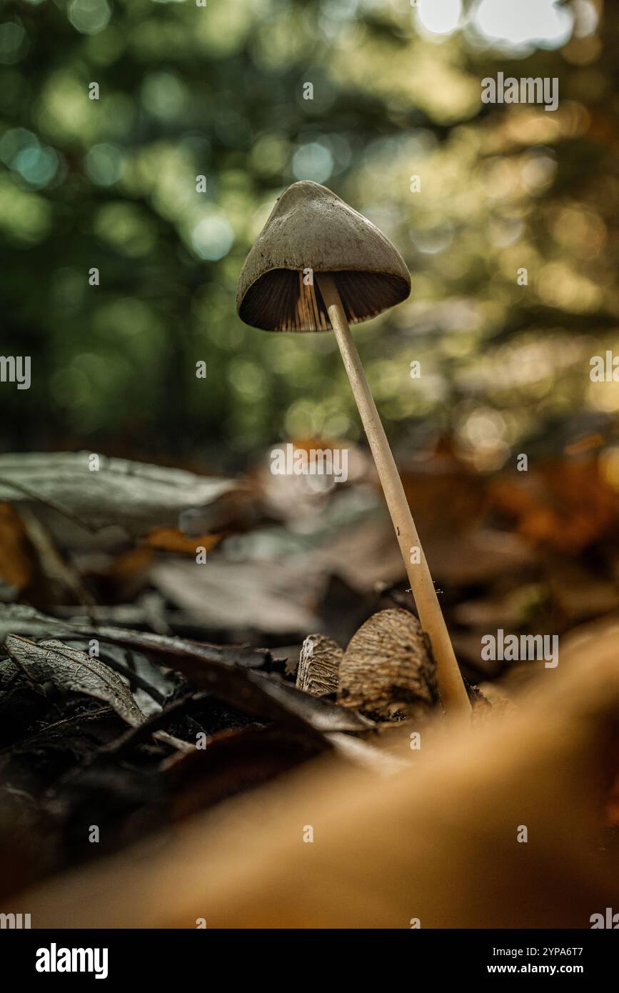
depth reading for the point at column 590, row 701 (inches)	5
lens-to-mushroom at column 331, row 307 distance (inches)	6
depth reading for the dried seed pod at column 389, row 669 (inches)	5
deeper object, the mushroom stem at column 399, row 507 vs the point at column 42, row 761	mushroom stem at column 399, row 507
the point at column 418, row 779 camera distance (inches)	4
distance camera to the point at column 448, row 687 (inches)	5
